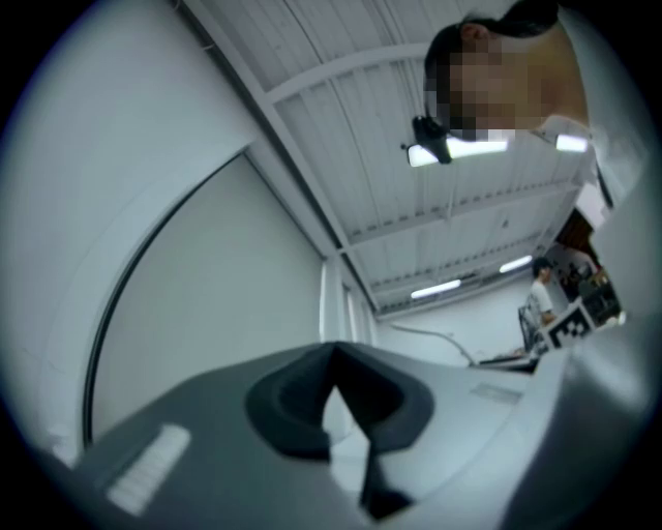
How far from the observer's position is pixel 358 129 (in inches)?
44.41

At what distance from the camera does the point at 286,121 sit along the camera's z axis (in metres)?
1.042

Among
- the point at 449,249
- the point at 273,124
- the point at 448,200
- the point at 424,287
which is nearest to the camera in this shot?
the point at 273,124

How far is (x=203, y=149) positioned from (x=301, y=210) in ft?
3.400

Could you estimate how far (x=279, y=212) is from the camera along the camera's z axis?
50.85 inches

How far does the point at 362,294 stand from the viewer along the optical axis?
3.103 m

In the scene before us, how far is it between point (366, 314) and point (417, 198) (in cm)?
237.0

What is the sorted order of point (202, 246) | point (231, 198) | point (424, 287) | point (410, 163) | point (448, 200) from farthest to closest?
point (424, 287), point (448, 200), point (410, 163), point (231, 198), point (202, 246)

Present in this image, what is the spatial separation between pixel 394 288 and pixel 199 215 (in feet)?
10.636

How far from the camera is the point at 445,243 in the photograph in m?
2.245

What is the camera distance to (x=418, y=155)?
3.411ft

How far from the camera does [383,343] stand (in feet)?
12.571

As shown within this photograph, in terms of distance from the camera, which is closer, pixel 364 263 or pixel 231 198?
pixel 231 198

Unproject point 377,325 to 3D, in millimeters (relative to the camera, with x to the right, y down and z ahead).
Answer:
(1296, 1722, 4147)

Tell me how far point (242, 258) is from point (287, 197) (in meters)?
0.811

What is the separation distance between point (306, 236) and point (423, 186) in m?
1.483

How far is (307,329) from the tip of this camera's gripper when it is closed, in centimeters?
121.5

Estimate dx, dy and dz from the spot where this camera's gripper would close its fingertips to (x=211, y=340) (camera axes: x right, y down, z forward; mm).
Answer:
(-486, 249, 390)

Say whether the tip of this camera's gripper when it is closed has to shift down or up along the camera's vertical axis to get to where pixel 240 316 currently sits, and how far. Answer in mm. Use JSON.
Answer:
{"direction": "down", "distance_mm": 197}

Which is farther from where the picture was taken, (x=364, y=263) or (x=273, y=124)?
(x=364, y=263)

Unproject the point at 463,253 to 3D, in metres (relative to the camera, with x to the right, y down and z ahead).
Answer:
(2.625, -0.229, 2.541)

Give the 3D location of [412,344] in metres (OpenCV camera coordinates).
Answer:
(2.112, 2.075, 3.547)

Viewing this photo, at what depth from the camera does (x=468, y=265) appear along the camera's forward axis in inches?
106.83

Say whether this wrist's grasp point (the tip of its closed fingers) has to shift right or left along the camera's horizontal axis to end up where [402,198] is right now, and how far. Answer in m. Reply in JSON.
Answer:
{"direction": "right", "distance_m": 0.852}

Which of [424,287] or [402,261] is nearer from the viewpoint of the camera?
[402,261]

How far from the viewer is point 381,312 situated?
4.086 m

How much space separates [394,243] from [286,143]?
6.401 ft
